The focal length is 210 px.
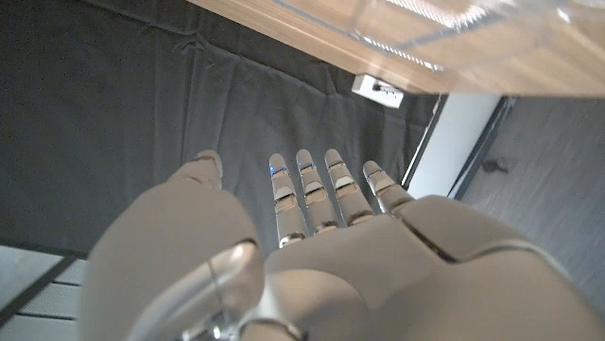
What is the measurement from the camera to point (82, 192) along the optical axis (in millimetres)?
691

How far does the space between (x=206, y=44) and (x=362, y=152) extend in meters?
0.566

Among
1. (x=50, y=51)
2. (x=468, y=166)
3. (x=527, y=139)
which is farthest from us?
(x=468, y=166)

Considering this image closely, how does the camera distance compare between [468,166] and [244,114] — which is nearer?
[244,114]

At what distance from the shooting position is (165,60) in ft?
1.927

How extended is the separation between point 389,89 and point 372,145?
17.8cm

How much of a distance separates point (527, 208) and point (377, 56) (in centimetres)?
141.7

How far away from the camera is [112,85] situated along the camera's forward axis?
59.7cm

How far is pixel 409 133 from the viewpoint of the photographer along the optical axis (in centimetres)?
72.1

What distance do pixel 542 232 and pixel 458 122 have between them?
2.385 feet

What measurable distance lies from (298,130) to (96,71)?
58.2 cm

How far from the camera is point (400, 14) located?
259 mm

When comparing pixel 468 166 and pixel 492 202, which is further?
pixel 468 166

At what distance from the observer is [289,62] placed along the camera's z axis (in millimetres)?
620

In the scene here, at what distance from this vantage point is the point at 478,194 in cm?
145.0

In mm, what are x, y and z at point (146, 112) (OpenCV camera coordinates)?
(-451, -175, 627)

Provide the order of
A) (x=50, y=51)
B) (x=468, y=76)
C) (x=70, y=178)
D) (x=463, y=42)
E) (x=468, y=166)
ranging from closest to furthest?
(x=463, y=42)
(x=468, y=76)
(x=50, y=51)
(x=70, y=178)
(x=468, y=166)

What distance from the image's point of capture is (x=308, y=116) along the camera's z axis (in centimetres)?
67.8

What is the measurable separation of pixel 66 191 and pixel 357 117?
978 mm

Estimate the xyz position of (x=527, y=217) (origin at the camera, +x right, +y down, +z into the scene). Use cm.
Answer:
(129.0, 21.1, 118.0)

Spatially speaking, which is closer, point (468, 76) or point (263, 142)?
point (468, 76)

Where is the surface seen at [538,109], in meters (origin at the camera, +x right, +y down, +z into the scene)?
(1.405, -0.359, 1.230)

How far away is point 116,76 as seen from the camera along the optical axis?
59.0 cm
